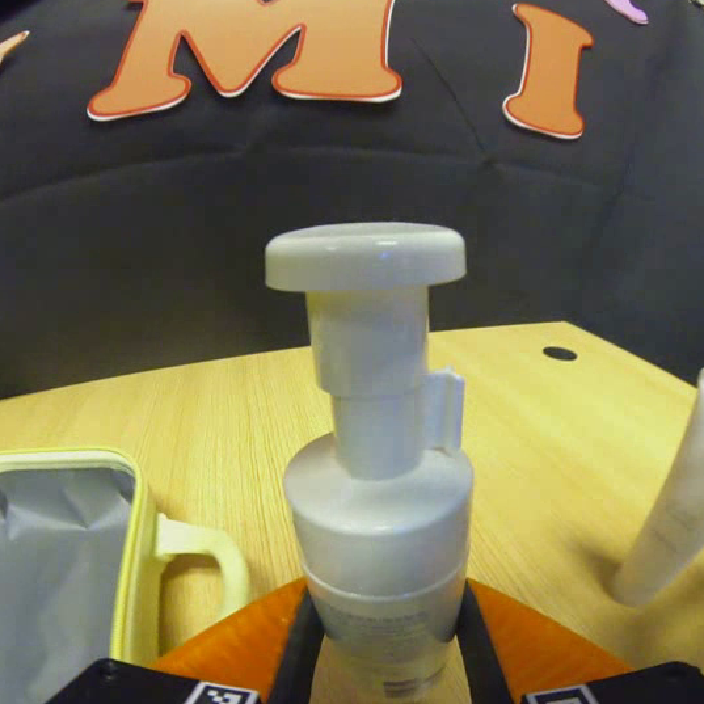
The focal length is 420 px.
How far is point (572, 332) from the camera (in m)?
0.693
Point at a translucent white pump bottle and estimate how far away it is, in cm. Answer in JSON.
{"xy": [378, 481], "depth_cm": 9.1}
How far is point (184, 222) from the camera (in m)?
0.426
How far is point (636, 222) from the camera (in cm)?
62.5
